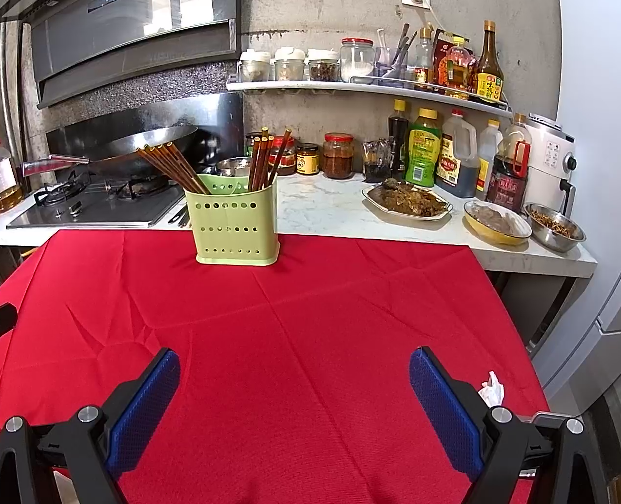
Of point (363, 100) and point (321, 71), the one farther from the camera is point (363, 100).
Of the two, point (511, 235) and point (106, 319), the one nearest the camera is point (106, 319).
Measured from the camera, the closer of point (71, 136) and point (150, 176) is point (150, 176).
